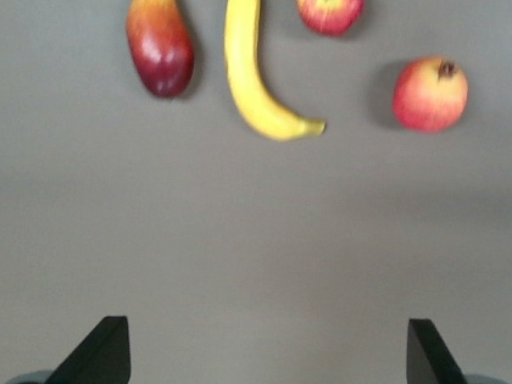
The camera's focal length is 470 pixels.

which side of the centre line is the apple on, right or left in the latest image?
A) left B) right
B)
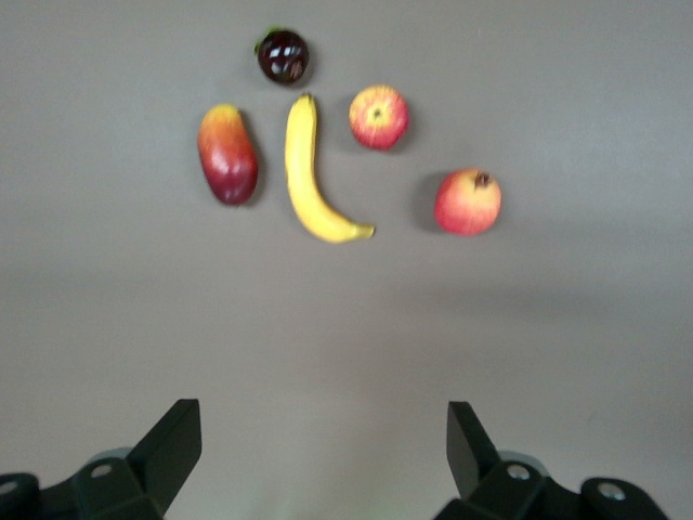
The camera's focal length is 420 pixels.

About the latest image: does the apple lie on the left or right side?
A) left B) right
B)
